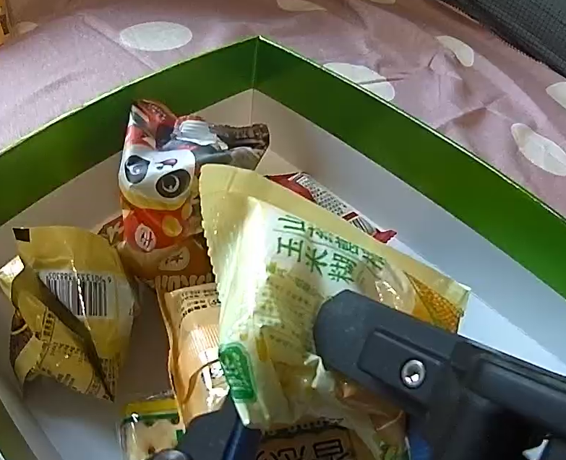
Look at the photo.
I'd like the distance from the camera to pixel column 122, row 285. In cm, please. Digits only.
16

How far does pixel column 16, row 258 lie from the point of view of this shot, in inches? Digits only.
5

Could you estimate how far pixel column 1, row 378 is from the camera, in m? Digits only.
0.15

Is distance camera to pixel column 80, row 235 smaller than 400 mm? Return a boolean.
True

